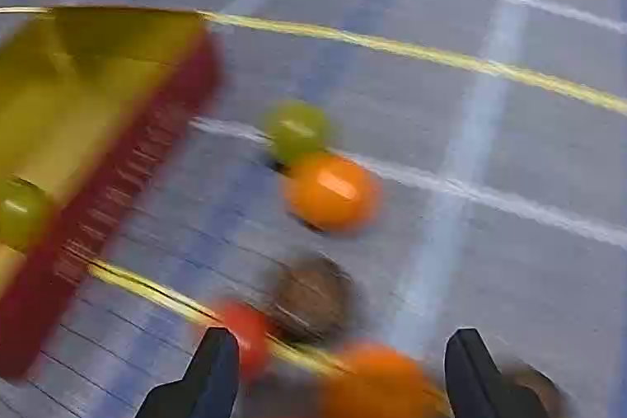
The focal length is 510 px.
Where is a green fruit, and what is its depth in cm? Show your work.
Pixel: (300, 129)
Edges: (267, 143), (325, 114)
Size in pixels = √((325 − 267)² + (143 − 114)²) = 65 px
Physical size ≈ 3.3 cm
Depth = focal length × physical size ÷ size in pixels = 510 × 3.3 ÷ 65 = 25.9 cm
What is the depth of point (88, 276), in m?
0.235
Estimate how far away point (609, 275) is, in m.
0.219
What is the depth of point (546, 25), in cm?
34.7
